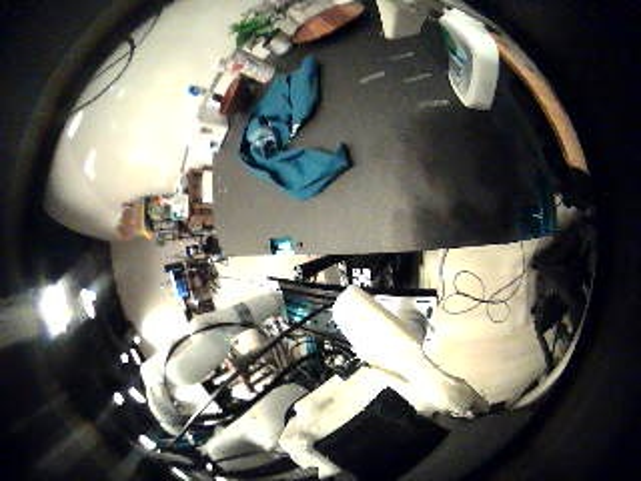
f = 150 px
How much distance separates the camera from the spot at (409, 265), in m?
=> 0.62
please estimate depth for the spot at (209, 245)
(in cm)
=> 302
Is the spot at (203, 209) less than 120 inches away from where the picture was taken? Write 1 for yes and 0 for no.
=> 1
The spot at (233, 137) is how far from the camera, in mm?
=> 532
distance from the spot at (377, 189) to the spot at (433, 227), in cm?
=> 10
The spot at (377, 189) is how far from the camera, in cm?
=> 22
